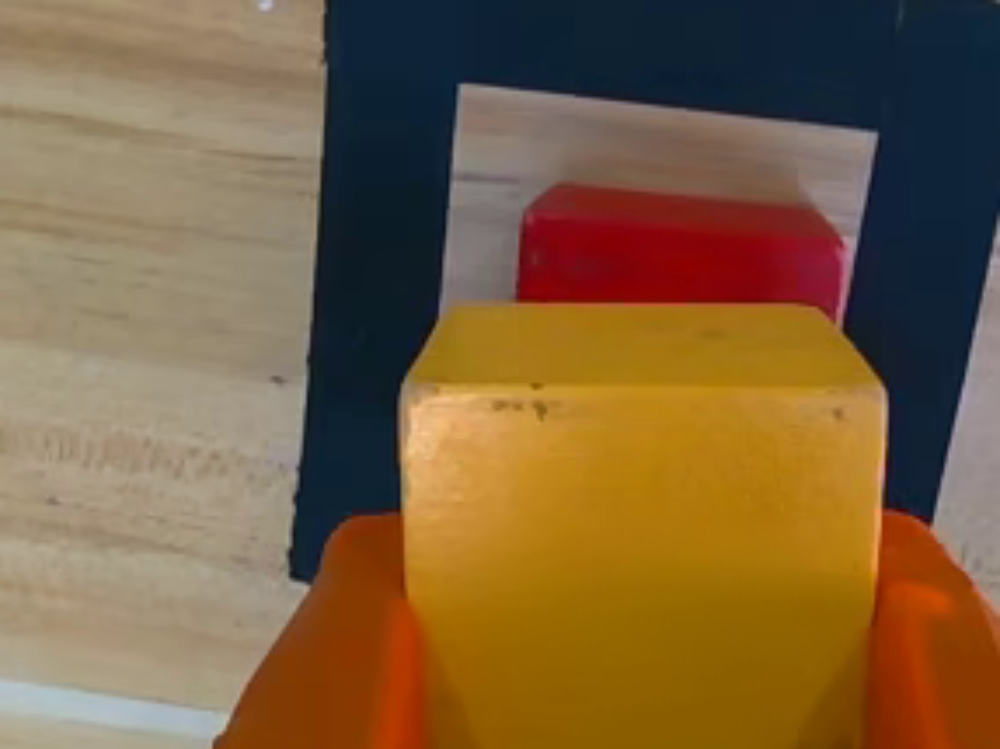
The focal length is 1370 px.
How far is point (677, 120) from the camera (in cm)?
20.1
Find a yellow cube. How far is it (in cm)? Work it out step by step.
Position in the image: (639, 479)
Edges: (405, 552), (876, 552)
Size in pixels = 876 - 405 = 471 px
Actual size ≈ 4.2 cm
Distance from the camera = focal length · actual size / size in pixels = 1370 · 4.2 / 471 = 12.2 cm
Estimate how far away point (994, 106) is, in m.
0.20
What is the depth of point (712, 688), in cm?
12.6
